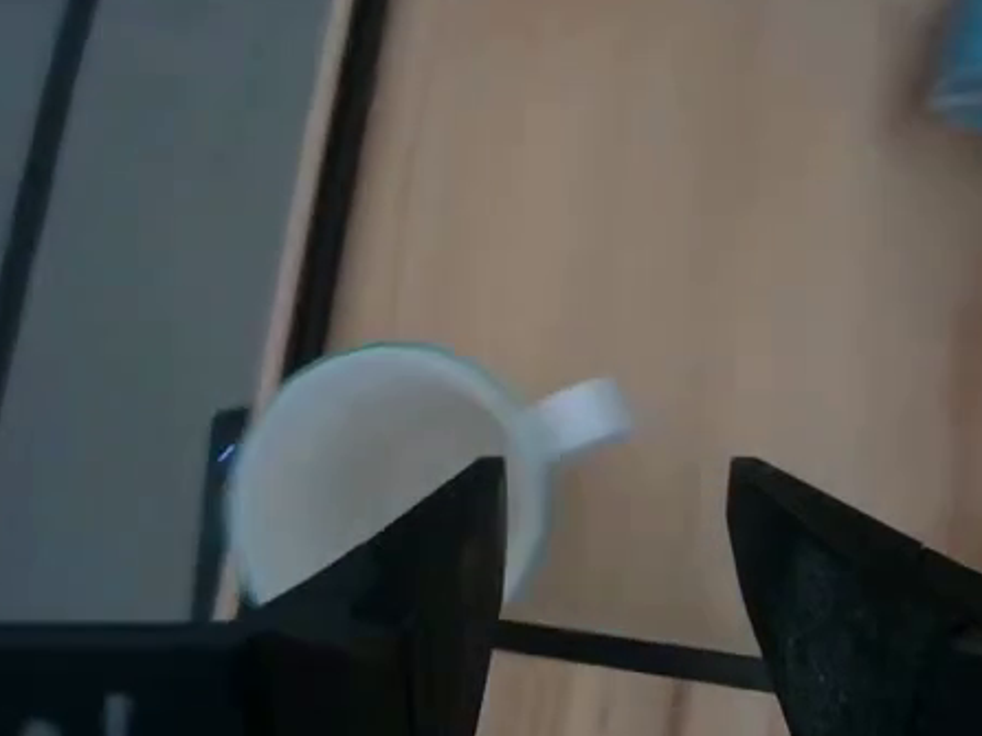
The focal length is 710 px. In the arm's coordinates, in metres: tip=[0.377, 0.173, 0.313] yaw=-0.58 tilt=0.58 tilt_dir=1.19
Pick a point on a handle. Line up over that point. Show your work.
Handle: pixel (583, 418)
Going straight down, the gripper lands at: (651, 516)
Offset right in the picture: about -0.016 m
Offset up in the picture: about 0.024 m
Picture right, in the arm's axes = (cos(yaw), sin(yaw)) = (cos(-0.58), sin(-0.58)) = (0.836, -0.548)
Picture up, in the arm's axes = (-sin(yaw), cos(yaw)) = (0.548, 0.836)
Move = offset right * picture right + offset up * picture up = -0.016 * (0.836, -0.548) + 0.024 * (0.548, 0.836) = (0.000, 0.029) m
Target = tip + move = (0.377, 0.173) + (0.000, 0.029) = (0.377, 0.202) m
Length of the move = sqrt(0.000^2 + 0.029^2) = 0.029 m
Lined up already (within 0.02 m)? 0.029 >= 0.02, so no
